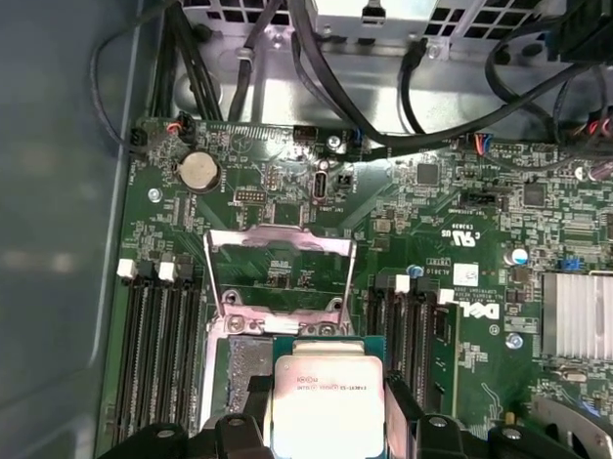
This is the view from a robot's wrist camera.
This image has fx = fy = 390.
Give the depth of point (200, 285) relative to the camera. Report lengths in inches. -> ~8.0 in
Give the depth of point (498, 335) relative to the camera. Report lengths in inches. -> ~7.9 in
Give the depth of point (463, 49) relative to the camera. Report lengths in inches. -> ~9.1 in
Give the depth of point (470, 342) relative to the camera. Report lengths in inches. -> ~7.9 in
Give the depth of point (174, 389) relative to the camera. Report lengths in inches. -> ~7.8 in
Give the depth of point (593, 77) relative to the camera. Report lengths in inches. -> ~8.5 in
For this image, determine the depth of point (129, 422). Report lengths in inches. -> ~7.7 in
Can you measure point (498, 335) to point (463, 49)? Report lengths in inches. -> ~6.6 in
